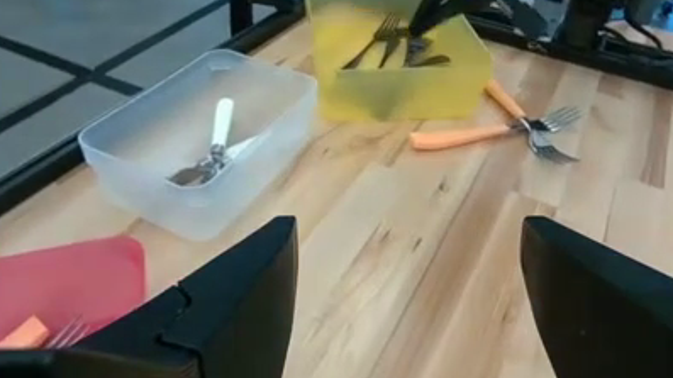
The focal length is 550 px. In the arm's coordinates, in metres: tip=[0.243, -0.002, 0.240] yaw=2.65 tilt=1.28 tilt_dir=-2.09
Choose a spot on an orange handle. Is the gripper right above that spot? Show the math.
Orange handle: pixel (428, 141)
Going straight down, the gripper lands: below the image
Offset right in the image ≈ 0.079 m
Offset up in the image ≈ 0.365 m
Image right, in the arm's axes = (cos(yaw), sin(yaw)) = (cos(2.65), sin(2.65)) = (-0.882, 0.472)
Image up, in the arm's axes = (-sin(yaw), cos(yaw)) = (-0.472, -0.882)
Move = offset right × image right + offset up × image up = 0.079 × (-0.882, 0.472) + 0.365 × (-0.472, -0.882) = (-0.242, -0.285) m
New position = tip + move = (0.243, -0.002) + (-0.242, -0.285) = (0.001, -0.287) m
Distance to move = √((-0.242)² + (-0.285)²) = 0.374 m
Lined up (within 0.02 m)? 0.374 ≥ 0.02, so no
